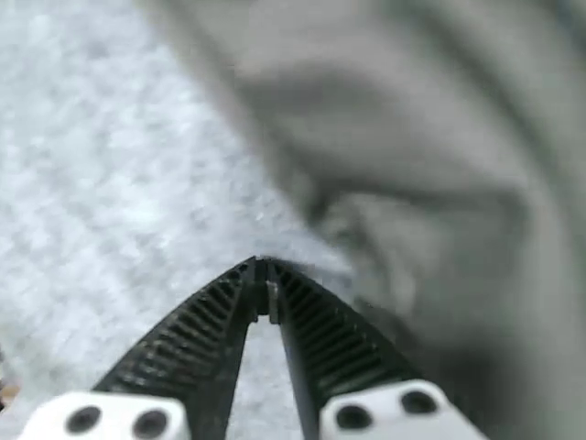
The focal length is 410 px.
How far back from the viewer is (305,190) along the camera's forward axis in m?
0.113

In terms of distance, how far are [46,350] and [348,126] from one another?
168mm

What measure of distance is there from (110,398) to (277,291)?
52mm

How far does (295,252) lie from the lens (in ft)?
0.395

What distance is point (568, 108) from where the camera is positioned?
8.3 centimetres

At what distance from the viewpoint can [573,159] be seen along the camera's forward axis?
8.8cm

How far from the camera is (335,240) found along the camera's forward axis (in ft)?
0.390

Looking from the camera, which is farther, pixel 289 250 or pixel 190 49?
pixel 289 250

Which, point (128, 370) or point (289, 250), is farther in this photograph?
point (289, 250)

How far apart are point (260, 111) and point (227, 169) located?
0.72 inches

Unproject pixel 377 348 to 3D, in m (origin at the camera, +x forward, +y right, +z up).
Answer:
(0.093, 0.020, -0.030)

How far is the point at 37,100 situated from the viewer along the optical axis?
0.378ft

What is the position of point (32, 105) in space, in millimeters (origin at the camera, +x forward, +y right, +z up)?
(117, -71, 30)

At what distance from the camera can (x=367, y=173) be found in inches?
4.17

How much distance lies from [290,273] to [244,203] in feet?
0.082

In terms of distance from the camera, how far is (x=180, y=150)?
11.2 cm

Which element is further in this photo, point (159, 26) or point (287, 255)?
point (287, 255)
